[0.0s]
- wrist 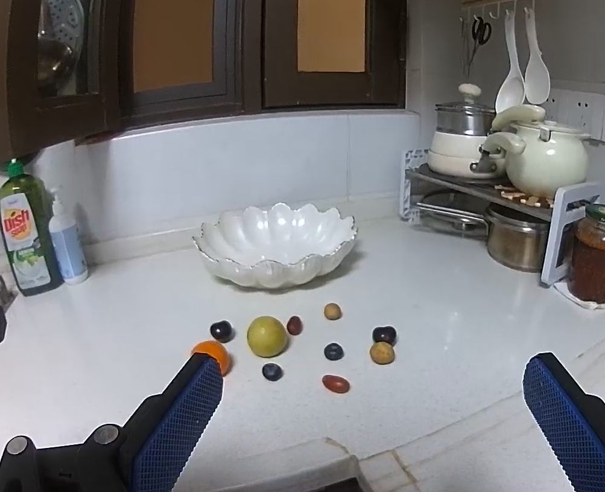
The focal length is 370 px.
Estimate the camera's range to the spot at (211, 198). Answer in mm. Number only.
765
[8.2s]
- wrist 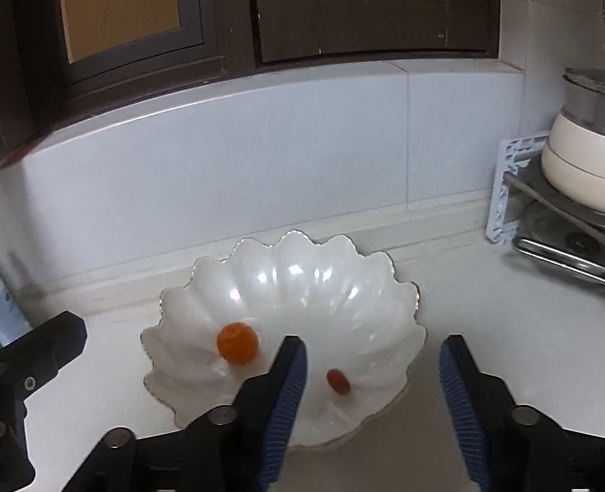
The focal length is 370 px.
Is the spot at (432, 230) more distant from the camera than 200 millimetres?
yes
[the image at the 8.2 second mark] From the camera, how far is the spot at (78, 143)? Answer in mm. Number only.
385
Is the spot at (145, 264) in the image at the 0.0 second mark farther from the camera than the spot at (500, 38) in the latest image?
yes
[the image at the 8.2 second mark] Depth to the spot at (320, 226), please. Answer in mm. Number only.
505
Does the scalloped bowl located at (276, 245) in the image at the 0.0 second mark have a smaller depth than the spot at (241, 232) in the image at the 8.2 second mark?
no
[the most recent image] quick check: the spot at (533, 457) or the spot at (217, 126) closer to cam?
spot at (533, 457)
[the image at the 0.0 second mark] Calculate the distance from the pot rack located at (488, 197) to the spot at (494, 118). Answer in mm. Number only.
153
